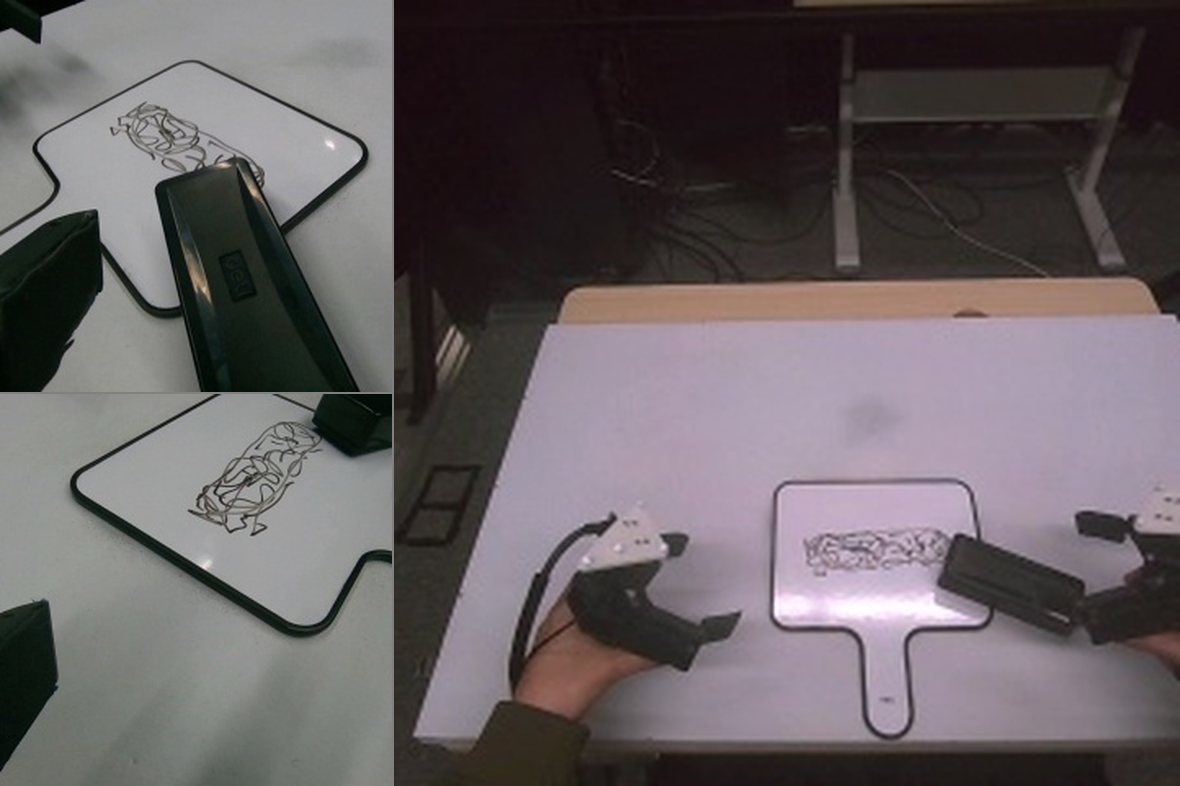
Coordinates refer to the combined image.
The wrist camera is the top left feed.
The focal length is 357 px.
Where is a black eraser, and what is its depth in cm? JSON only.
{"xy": [245, 286], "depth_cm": 13.7}
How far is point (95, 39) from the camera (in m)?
0.414
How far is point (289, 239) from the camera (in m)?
0.185
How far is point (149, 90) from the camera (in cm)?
30.6
